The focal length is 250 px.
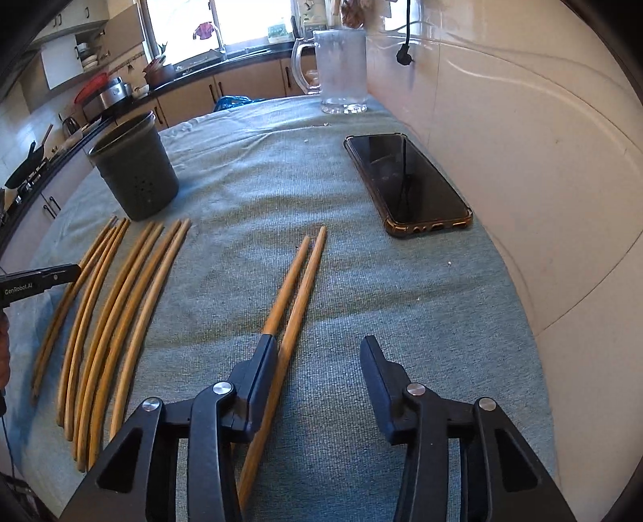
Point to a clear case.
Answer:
(406,185)

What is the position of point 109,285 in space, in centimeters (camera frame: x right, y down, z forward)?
(-19.5, 0.7, 17.1)

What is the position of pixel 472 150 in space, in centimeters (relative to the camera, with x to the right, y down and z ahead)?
(26.3, -21.5, 31.7)

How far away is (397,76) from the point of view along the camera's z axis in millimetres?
481

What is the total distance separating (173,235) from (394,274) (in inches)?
7.50

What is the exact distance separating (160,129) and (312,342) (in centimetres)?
164.6

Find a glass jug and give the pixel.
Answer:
(342,68)

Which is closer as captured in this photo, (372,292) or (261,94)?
(372,292)

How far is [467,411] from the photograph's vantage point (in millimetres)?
67

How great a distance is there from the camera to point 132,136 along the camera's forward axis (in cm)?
15.0

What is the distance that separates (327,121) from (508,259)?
0.338 m

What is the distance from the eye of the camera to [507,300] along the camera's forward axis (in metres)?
0.135

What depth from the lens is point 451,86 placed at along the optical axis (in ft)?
0.970

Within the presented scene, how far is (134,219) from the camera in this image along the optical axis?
217 millimetres

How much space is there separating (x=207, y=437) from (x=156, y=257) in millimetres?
176

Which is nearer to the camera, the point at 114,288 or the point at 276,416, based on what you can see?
the point at 276,416

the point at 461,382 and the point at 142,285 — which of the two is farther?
the point at 142,285

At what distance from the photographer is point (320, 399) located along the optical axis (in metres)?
0.117

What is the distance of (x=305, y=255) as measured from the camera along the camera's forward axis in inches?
6.74
